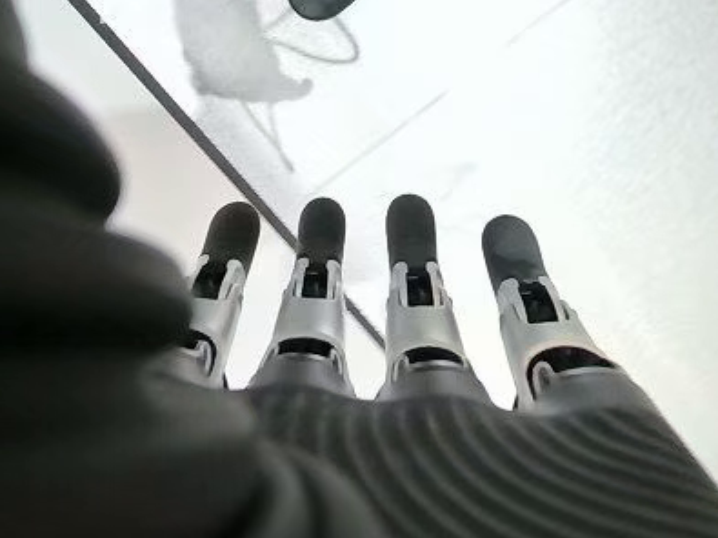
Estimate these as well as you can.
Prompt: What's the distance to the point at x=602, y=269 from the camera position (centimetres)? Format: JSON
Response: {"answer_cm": 60.7}

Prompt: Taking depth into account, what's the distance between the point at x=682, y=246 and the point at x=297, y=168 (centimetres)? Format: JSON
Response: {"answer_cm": 41.2}

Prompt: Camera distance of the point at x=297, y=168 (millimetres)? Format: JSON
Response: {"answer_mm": 570}

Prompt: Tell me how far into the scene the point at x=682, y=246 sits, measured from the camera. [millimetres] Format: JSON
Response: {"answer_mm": 594}

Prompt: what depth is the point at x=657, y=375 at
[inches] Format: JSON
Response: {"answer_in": 25.7}

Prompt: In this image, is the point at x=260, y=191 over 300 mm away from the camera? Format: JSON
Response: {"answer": true}

